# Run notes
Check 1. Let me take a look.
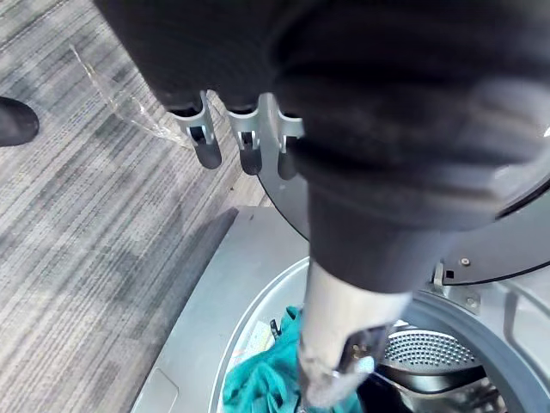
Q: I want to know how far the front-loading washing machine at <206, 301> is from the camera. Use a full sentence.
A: The range from the camera to the front-loading washing machine at <206, 301> is 20.6in.
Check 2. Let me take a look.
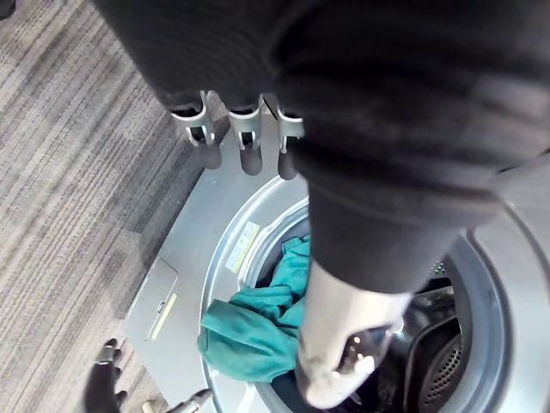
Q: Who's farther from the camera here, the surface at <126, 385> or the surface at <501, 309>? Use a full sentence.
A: In this photo, of the surface at <126, 385> and the surface at <501, 309>, the more distant one is the surface at <126, 385>.
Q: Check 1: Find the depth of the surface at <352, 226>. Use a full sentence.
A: The distance from the camera to the surface at <352, 226> is 2.7in.
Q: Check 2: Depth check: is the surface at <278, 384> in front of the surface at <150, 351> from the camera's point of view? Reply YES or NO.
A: YES
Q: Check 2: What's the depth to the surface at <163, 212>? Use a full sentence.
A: The picture puts the surface at <163, 212> at a depth of 21.8in.
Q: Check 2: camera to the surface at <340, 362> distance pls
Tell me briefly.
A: Measured from the camera, the surface at <340, 362> is 4.3in away.
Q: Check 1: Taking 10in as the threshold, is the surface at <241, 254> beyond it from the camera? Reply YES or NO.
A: YES
